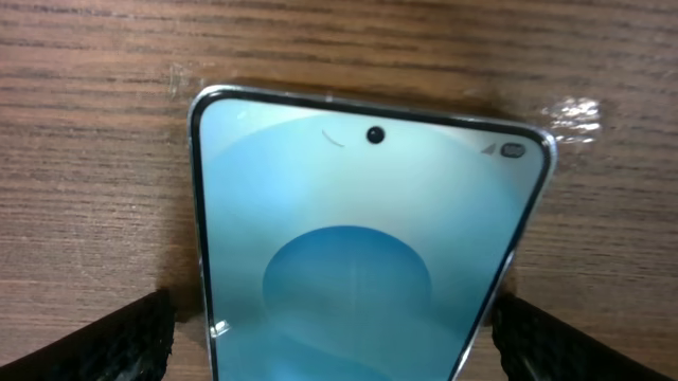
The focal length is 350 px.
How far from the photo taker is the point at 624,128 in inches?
2.83

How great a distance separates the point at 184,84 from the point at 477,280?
0.267ft

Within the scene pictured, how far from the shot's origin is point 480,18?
6.2 cm

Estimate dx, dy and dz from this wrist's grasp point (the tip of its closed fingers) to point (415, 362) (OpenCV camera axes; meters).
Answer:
(0.023, 0.017, 0.005)

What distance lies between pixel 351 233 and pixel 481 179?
3.1cm

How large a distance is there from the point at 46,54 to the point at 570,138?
0.107m

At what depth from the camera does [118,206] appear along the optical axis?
80mm

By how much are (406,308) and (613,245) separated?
5.5cm

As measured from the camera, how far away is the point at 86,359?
6.4 cm

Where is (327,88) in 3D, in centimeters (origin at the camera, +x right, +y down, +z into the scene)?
(-0.2, -2.0, 6.8)

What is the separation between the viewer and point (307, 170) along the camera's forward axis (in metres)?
0.072

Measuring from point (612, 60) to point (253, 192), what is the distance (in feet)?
0.250

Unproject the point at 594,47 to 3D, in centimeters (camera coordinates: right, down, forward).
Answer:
(4.9, -2.7, 6.5)

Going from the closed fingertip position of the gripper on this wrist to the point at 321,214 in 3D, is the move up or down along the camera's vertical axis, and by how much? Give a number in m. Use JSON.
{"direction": "up", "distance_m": 0.029}

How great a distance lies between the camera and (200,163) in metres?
0.072

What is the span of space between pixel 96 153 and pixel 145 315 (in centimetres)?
4.0

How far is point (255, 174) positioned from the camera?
7.2 cm

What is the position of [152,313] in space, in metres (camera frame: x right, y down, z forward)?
(-0.047, 0.031, 0.085)

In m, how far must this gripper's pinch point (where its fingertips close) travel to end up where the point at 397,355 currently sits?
0.023

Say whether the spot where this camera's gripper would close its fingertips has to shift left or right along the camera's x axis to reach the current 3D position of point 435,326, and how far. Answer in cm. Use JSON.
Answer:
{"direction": "right", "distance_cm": 2.7}

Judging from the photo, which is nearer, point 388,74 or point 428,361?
point 388,74

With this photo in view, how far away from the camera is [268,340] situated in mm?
95

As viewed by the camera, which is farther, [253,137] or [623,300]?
[623,300]

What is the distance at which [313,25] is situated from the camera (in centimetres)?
6.3
